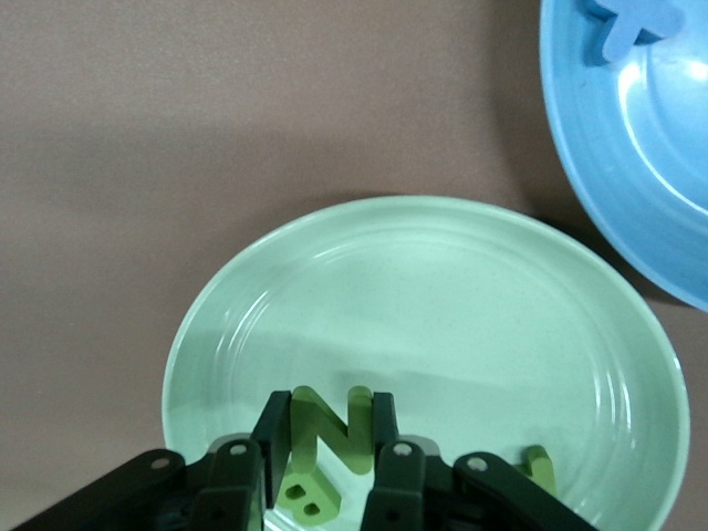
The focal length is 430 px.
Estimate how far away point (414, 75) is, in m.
0.150
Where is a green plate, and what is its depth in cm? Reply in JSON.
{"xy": [510, 343], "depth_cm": 17.0}
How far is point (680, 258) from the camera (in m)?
0.138
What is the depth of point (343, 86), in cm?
15.3
